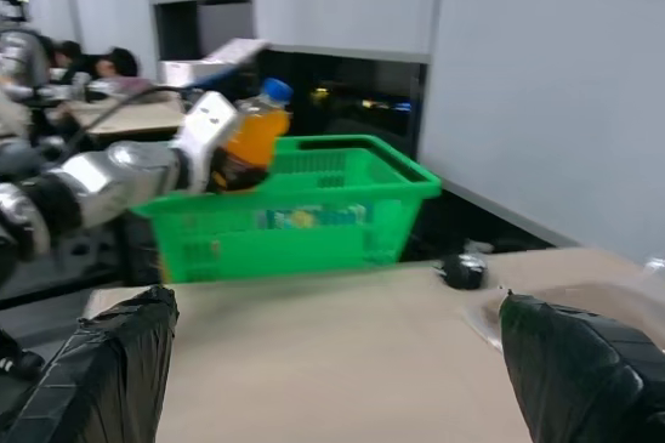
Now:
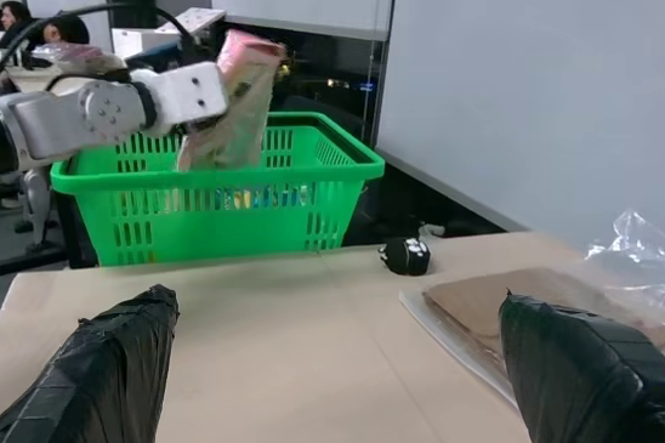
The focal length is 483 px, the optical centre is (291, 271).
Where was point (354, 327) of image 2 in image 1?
[415, 340]
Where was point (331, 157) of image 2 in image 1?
[385, 177]
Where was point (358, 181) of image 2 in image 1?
[414, 200]
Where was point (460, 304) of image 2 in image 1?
hidden
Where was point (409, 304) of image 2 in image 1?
[469, 317]
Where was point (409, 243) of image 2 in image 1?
[466, 259]
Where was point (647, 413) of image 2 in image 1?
on the gripper
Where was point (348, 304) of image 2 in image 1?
[407, 318]
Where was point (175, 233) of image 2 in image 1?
[237, 252]
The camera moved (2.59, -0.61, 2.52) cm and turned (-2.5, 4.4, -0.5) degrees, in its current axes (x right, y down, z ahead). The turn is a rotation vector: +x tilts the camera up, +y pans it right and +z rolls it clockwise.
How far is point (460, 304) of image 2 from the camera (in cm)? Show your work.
In image 1: hidden, so can't triangulate
Depth by eye ≈ 49.9 cm
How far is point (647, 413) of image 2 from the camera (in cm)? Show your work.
In image 1: it moves with the camera, so can't triangulate
Depth by eye ≈ 6.0 cm
